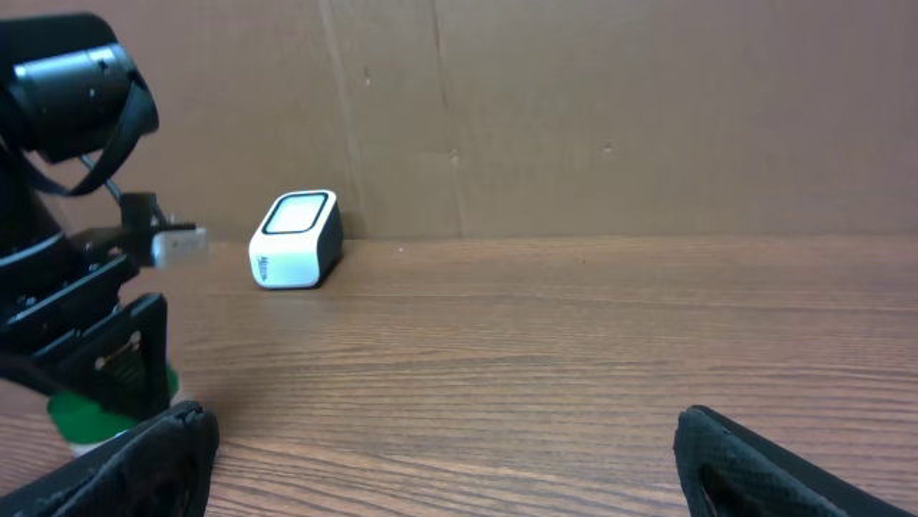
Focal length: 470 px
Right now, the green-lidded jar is eleven inches from the gripper tips.
